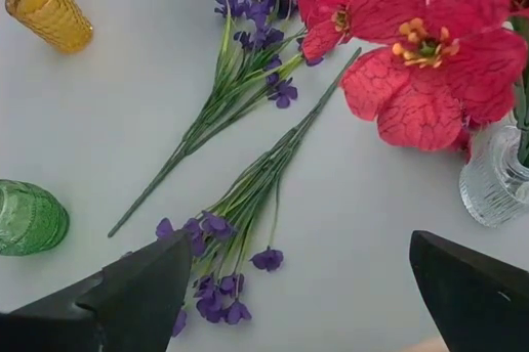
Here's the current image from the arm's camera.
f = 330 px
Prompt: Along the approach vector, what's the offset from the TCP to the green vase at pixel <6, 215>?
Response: Roughly 6.8 inches

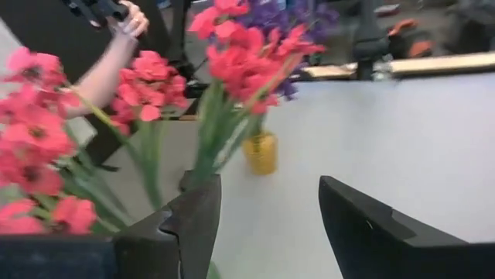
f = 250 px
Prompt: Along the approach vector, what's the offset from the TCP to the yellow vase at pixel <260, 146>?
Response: Roughly 15.1 inches

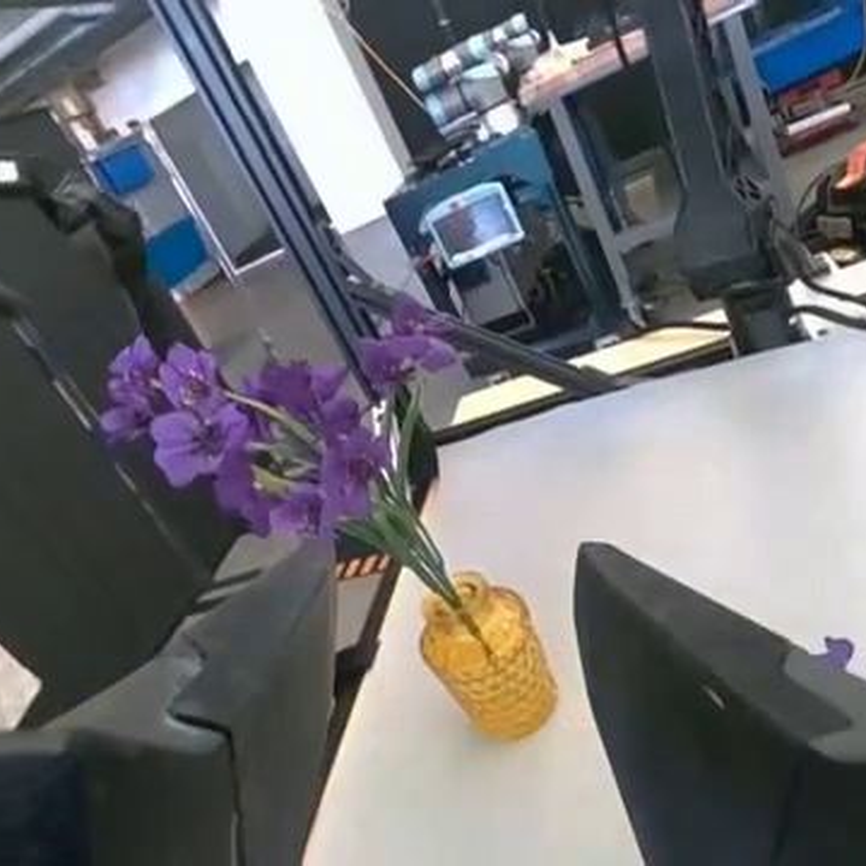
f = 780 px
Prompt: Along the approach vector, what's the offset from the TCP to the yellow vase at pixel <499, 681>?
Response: Roughly 12.1 inches

